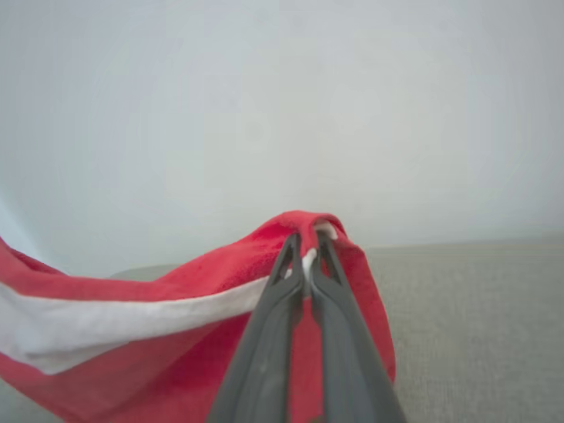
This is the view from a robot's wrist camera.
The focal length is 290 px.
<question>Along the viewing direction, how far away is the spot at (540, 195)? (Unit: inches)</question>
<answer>16.4 in</answer>
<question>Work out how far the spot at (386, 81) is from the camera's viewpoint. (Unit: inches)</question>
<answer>17.6 in</answer>
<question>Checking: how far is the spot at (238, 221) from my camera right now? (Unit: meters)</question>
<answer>0.670 m</answer>
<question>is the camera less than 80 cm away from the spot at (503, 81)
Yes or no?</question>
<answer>Yes</answer>
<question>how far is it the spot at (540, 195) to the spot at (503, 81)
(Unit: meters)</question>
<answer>0.193 m</answer>
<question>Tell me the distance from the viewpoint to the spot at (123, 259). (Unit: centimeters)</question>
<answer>88.5 cm</answer>
